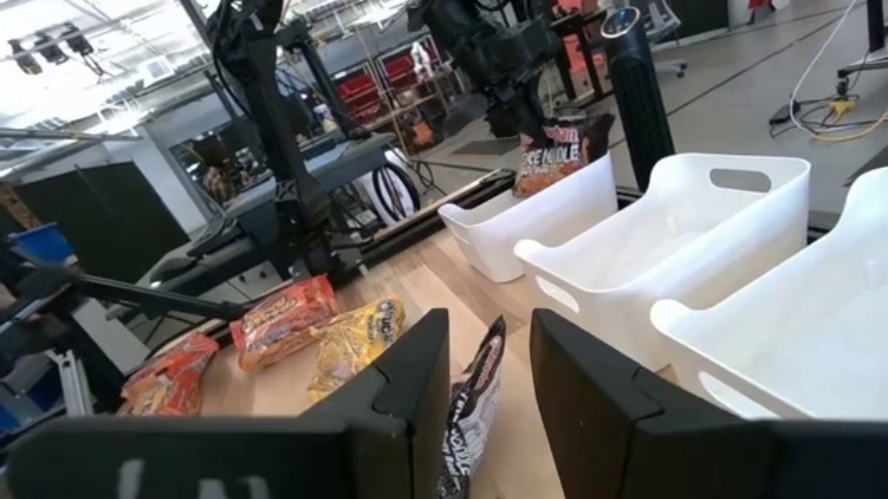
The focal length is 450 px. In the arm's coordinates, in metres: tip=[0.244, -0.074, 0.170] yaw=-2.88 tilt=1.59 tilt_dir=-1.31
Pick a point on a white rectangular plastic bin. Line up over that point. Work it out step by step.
White rectangular plastic bin: at (779, 354)
Going straight down, the gripper lands: below the image
Gap right in the image ≈ 0.138 m
Gap up in the image ≈ 0.144 m
Image right, in the arm's axes = (cos(yaw), sin(yaw)) = (cos(-2.88), sin(-2.88)) = (-0.966, -0.259)
Image up, in the arm's axes = (-sin(yaw), cos(yaw)) = (0.259, -0.966)
Move = gap right * image right + gap up * image up = 0.138 * (-0.966, -0.259) + 0.144 * (0.259, -0.966) = (-0.096, -0.175) m
Goal = tip + move = (0.244, -0.074) + (-0.096, -0.175) = (0.148, -0.249) m
Distance to move = sqrt((-0.096)^2 + (-0.175)^2) = 0.200 m
Already lined up (within 0.02 m)? 0.200 >= 0.02, so no
